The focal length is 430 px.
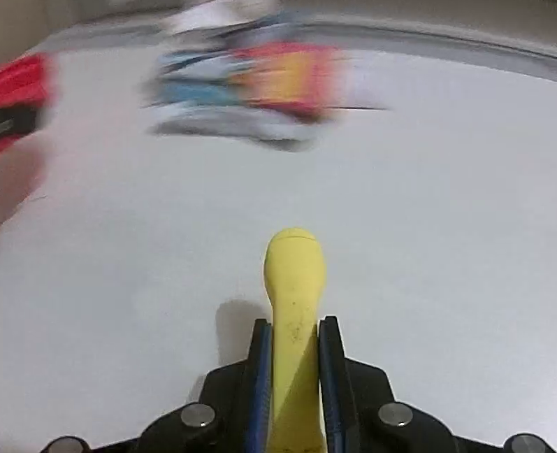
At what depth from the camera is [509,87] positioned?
10.36 inches

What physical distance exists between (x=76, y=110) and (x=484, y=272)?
32.6 centimetres

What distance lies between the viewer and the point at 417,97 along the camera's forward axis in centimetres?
26.5

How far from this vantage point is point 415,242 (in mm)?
191

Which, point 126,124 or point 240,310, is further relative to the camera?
point 126,124

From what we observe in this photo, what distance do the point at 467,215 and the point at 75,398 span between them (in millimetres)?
202

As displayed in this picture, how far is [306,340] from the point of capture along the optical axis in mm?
113

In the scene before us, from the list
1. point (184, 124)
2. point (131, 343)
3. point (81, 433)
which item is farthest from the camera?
point (184, 124)

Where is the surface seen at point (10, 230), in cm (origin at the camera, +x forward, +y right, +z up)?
(24.1, -17.5, -0.2)

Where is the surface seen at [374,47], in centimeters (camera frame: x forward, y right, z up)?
(31.7, 7.6, 14.3)

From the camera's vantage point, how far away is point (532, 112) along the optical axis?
24.2 cm

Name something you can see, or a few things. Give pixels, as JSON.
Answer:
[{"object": "red lid", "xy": [5, 99]}]

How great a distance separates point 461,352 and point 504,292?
0.036 m

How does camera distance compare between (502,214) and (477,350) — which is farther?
(502,214)

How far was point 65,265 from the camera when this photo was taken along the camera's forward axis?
214 mm

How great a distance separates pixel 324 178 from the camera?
0.744ft

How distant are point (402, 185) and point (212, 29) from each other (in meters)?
0.176

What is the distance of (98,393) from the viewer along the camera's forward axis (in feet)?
0.537
